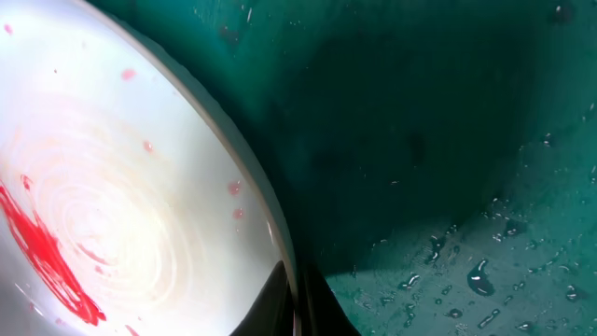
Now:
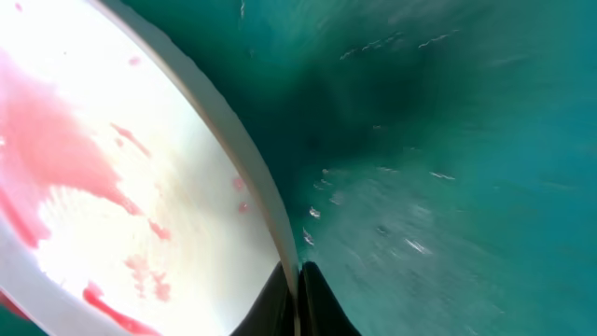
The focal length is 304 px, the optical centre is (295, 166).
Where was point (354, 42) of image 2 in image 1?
[311, 157]
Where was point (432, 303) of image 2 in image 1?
out of view
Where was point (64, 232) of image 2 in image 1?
out of view
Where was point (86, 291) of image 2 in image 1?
out of view
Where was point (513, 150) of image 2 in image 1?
[565, 250]
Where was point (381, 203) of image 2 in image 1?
[403, 323]
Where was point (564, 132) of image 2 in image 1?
out of view
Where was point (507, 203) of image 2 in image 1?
[578, 314]
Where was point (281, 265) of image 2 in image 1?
on the gripper
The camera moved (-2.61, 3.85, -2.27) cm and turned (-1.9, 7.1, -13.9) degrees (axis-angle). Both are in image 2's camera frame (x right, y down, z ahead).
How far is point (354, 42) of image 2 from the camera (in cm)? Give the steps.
Same point in image 1: (311, 157)
Lens distortion: small
Without the rotation = (311, 157) rotated by (1.9, -7.1, 13.9) degrees = (277, 147)
Shift in y = 147 − 42 = 105 px
Pixels from centre = 147 − 166 = -19 px
Depth = (focal length × move down − pixels from centre × move ahead) ÷ shift = (304 × 3.85 − (-19) × (-2.27)) ÷ 105 = (1170.4 − 43.13) ÷ 105 = 1127.27 ÷ 105 = 10.7 cm
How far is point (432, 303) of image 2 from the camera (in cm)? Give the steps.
Same point in image 1: out of view, so can't triangulate
Depth ≈ 13.7 cm
